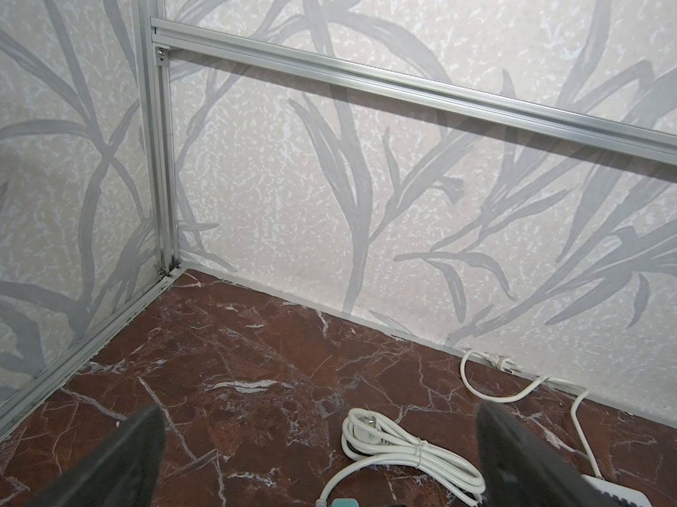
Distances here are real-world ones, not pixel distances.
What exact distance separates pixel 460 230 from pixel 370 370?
0.26 meters

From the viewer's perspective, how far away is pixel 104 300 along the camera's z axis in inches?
20.86

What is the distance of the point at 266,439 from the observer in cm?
40.4

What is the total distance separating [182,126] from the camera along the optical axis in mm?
534

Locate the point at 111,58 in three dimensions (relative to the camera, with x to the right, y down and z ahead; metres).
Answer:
(-0.328, -0.263, 0.424)

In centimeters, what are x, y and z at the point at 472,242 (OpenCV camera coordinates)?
(22.1, -1.9, 53.8)

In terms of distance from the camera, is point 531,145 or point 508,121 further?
point 531,145

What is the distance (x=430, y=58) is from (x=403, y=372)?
448mm

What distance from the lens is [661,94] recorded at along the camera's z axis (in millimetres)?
407

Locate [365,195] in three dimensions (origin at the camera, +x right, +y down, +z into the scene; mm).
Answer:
(45, -93, 536)

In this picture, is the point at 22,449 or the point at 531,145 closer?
the point at 22,449

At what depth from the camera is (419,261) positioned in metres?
0.57

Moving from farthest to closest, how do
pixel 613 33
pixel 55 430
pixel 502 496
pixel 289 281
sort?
pixel 289 281, pixel 613 33, pixel 55 430, pixel 502 496

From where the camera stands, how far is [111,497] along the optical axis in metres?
0.08

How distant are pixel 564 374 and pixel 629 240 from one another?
0.25m

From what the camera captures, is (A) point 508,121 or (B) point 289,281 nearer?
(A) point 508,121

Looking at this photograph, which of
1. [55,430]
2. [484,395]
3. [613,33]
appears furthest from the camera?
[484,395]

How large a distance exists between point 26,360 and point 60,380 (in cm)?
7.3

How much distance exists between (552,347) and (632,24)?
46.1 cm

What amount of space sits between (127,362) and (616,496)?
0.66m

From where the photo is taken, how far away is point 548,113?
40.8 centimetres

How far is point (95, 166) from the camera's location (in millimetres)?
448

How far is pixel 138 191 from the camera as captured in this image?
542 millimetres
